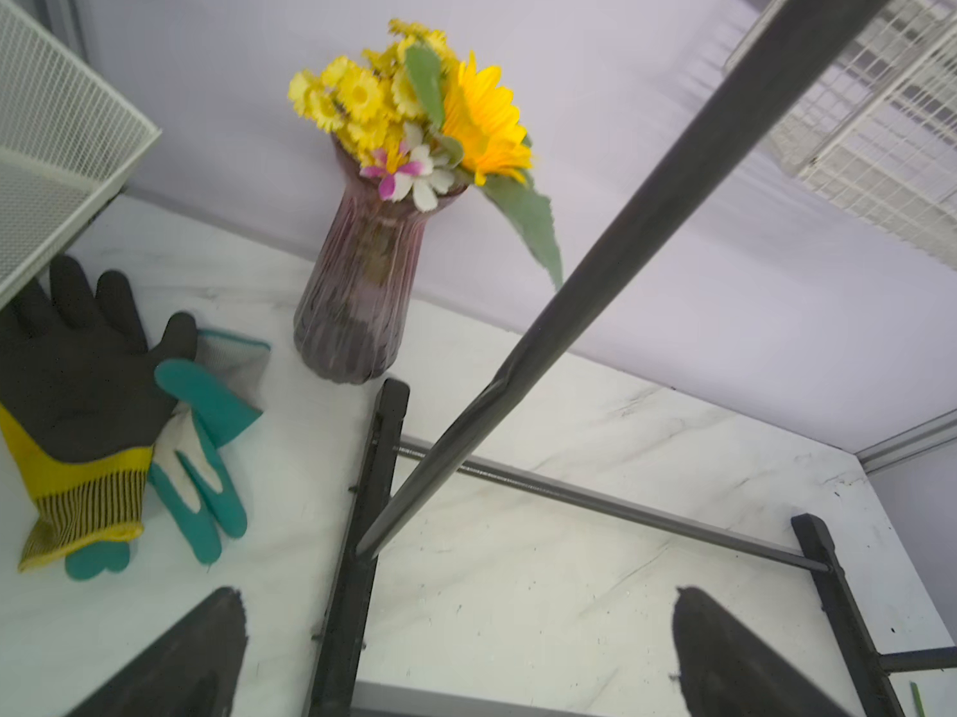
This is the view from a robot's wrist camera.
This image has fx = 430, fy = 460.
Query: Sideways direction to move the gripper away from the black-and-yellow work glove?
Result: right
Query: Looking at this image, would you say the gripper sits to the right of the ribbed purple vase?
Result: yes
